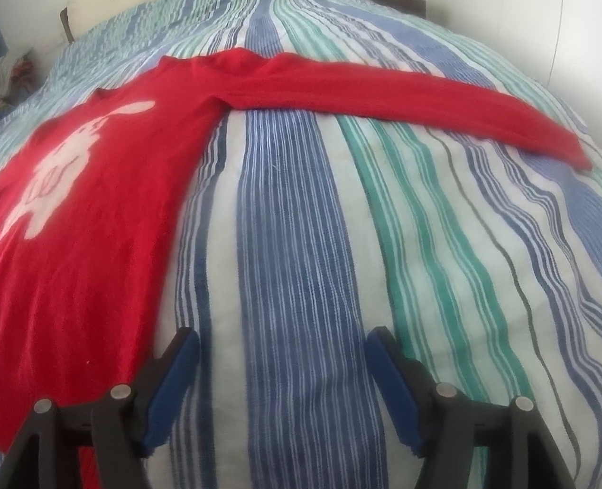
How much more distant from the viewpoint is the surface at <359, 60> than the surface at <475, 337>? 166 millimeters
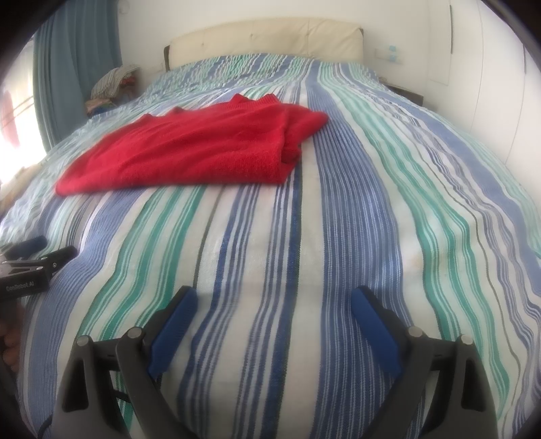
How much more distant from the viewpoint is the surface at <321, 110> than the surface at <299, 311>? 186 millimeters
